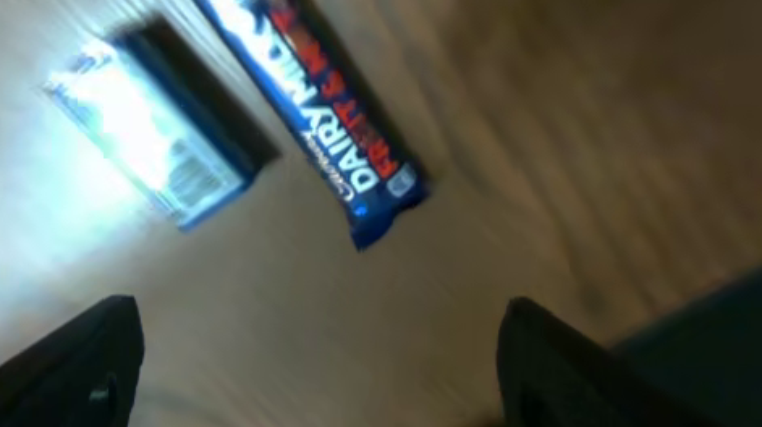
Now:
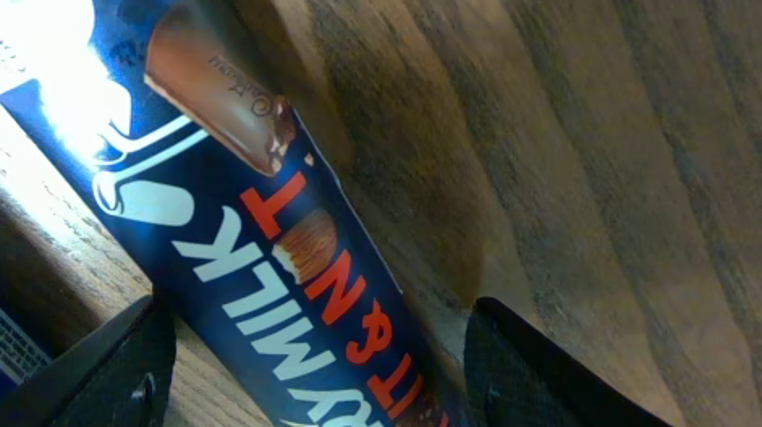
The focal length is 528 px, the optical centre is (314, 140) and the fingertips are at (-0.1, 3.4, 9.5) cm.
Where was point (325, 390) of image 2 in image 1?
[315, 108]
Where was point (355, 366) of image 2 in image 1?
[326, 96]
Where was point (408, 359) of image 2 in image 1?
[354, 101]
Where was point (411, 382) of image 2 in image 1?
[357, 113]
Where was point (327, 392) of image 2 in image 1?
[316, 109]
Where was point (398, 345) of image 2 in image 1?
[348, 93]
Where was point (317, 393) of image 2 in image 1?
[312, 110]
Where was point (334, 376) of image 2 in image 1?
[318, 100]
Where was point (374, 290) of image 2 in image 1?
[332, 63]
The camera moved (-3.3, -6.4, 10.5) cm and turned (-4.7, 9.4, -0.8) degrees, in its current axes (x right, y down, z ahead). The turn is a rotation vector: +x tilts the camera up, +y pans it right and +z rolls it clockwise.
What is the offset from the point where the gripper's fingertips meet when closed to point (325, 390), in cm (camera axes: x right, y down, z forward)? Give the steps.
Match in image 1: (315, 108)
Lens distortion: small
With the camera's turn undone = (315, 108) rotated by (4.7, -9.4, 0.8) degrees = (228, 63)
Disparity in y = 63 - 390 = -327 px
Pixels from centre = 63 - 140 = -77 px
Depth = (focal length × move down - pixels from centre × move ahead) / disparity = (528 × (-6.4) - (-77) × 10.5) / (-327) = (-3379.2 - (-808.5)) / (-327) = -2570.7 / (-327) = 7.9 cm
Right of the camera = (x - centre x) × depth / focal length = (325 - 314) × 7.9 / 528 = 0.2 cm
Down from the camera = (y - centre y) × depth / focal length = (390 - 140) × 7.9 / 528 = 3.7 cm
From the fingertips = (right, down, depth) - fingertips = (0.2, 3.7, 7.9) - (-0.1, 3.4, 9.5) = (0.3, 0.3, -1.6) cm
Between the fingers? yes
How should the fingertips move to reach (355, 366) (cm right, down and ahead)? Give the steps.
Match in image 1: (326, 96)
Lens distortion: small
With the camera's turn undone = (326, 96) rotated by (4.7, -9.4, 0.8) degrees = (239, 51)
Disparity in y = 51 - 366 = -315 px
Pixels from centre = 51 - 140 = -89 px
Depth = (focal length × move down - pixels from centre × move ahead) / disparity = (528 × (-6.4) - (-89) × 10.5) / (-315) = (-3379.2 - (-934.5)) / (-315) = -2444.7 / (-315) = 7.8 cm
Right of the camera = (x - centre x) × depth / focal length = (355 - 314) × 7.8 / 528 = 0.6 cm
Down from the camera = (y - centre y) × depth / focal length = (366 - 140) × 7.8 / 528 = 3.3 cm
From the fingertips = (right, down, depth) - fingertips = (0.6, 3.3, 7.8) - (-0.1, 3.4, 9.5) = (0.7, -0.1, -1.7) cm
Between the fingers? yes
